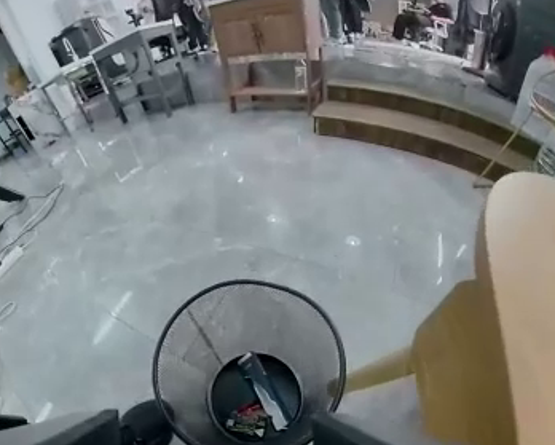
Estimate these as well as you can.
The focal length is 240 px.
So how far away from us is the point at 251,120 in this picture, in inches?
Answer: 66.8
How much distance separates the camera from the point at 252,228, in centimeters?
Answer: 84.1
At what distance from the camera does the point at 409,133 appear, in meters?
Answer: 1.241
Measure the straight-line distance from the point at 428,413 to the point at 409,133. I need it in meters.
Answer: 1.347
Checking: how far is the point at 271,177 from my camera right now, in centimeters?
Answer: 109.1
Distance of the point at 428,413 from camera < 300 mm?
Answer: Yes.
